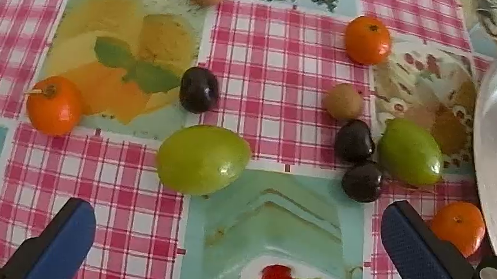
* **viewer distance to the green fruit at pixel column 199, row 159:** 183 mm
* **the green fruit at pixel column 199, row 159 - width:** 52 mm
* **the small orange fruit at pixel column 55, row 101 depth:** 187 mm
